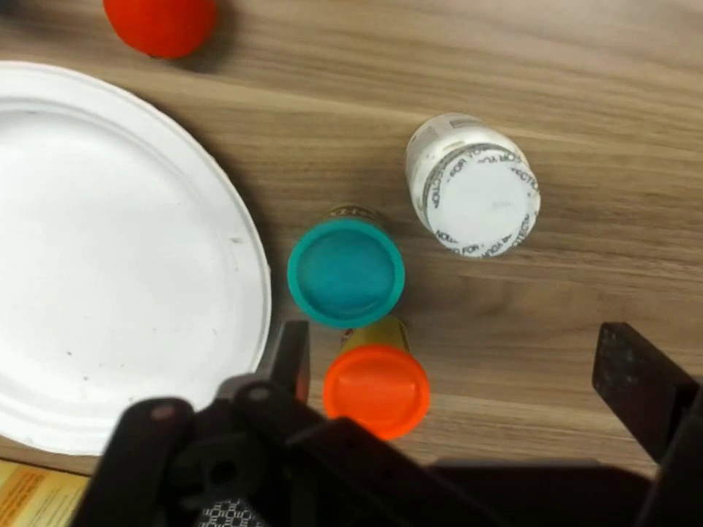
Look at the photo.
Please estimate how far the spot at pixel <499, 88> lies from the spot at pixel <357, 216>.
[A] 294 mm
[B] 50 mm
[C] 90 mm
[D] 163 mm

C

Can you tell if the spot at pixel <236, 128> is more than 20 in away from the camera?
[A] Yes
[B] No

B

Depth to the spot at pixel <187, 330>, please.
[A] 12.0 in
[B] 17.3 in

A

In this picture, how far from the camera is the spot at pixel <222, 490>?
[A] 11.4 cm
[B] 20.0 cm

A

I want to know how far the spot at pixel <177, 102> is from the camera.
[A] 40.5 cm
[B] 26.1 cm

B

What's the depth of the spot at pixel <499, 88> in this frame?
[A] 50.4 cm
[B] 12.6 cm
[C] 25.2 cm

C

